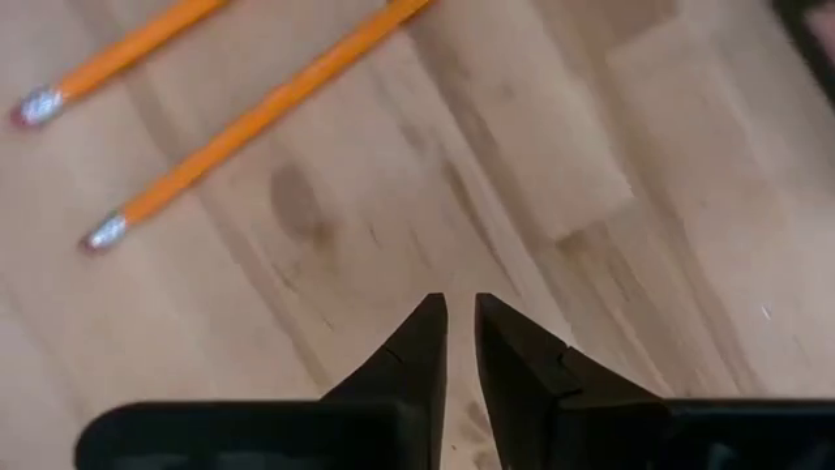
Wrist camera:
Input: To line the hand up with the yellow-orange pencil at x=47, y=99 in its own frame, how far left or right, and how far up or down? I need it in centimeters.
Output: 14.4 centimeters to the left / 4.9 centimeters up.
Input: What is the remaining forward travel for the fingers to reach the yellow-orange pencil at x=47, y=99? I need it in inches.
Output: 2.3 inches.
